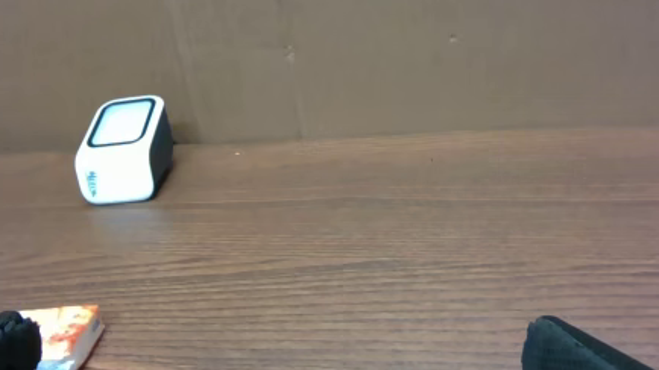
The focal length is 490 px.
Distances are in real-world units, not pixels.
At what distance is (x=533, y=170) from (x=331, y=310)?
0.273m

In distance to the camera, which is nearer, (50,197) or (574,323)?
(574,323)

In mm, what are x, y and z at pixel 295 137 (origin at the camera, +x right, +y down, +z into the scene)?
(-47, -65, 660)

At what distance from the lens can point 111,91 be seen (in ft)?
2.224

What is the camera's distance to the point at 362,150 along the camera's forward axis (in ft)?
1.974

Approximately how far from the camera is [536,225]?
431mm

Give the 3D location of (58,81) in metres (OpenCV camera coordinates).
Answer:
(-0.399, -0.153, 0.686)

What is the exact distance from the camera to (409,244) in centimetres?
42.7

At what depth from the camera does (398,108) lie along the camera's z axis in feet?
2.024

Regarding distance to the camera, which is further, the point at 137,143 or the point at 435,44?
the point at 435,44

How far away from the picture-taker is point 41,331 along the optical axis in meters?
0.340

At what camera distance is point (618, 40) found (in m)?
0.538

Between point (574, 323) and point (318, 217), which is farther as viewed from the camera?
point (318, 217)

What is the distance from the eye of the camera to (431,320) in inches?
13.78

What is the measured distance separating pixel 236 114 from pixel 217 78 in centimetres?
5.5

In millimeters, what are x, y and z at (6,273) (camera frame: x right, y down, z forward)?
(-311, 86, 454)

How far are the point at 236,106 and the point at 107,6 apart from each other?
0.703ft

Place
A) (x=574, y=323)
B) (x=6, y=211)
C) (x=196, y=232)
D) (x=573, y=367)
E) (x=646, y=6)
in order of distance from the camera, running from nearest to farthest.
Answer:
(x=573, y=367), (x=574, y=323), (x=196, y=232), (x=646, y=6), (x=6, y=211)

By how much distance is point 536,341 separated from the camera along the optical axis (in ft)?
0.313

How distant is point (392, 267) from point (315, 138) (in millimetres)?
289

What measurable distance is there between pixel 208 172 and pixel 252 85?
0.129 metres

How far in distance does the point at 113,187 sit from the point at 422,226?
1.117 ft

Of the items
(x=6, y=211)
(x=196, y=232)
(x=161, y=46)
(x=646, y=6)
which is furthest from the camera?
(x=161, y=46)
